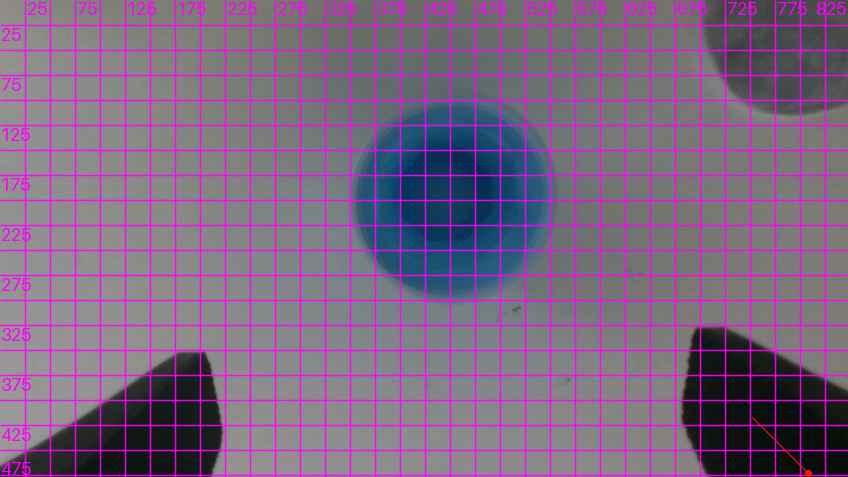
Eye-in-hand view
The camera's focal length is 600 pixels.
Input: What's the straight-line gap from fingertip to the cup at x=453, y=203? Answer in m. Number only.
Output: 0.165
